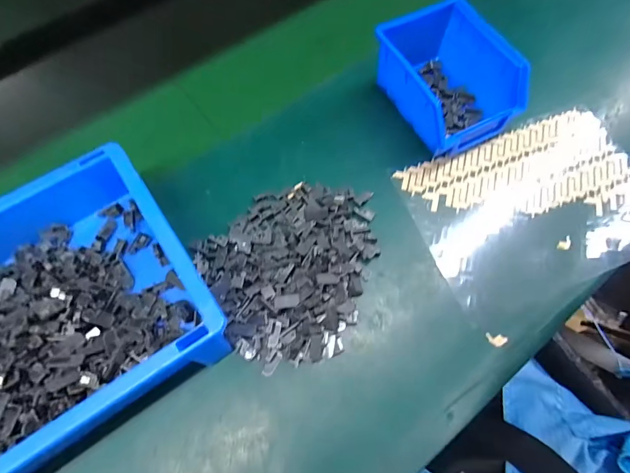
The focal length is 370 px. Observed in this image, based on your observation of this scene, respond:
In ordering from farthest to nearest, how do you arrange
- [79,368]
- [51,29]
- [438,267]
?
1. [51,29]
2. [438,267]
3. [79,368]

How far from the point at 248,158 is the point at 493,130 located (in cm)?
26.4

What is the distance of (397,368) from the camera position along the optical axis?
31.6 centimetres

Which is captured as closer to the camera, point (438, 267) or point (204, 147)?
point (438, 267)

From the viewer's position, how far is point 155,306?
1.048 ft

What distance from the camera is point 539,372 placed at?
46.1 centimetres

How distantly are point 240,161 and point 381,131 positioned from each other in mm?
158

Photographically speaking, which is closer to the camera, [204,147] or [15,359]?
[15,359]

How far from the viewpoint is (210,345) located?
31.0cm

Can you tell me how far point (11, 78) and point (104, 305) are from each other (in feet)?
1.302

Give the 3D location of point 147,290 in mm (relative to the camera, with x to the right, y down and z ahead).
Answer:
(-146, 47, 326)

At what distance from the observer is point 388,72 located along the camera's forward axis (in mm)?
384

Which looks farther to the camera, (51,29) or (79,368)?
(51,29)

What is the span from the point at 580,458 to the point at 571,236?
19.5 centimetres

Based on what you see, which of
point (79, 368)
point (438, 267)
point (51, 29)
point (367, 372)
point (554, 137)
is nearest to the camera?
point (79, 368)

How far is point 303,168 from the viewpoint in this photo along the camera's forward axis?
0.396 meters

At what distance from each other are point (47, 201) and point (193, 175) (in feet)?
0.432

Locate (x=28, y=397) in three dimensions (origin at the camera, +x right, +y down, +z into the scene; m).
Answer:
(-0.204, 0.114, 0.268)

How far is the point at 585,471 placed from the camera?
29.4 cm

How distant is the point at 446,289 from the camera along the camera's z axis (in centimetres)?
34.0

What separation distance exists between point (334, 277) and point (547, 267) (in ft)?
0.657

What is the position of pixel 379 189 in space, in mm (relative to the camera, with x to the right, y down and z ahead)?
(66, -48, 377)

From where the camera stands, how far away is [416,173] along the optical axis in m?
0.388
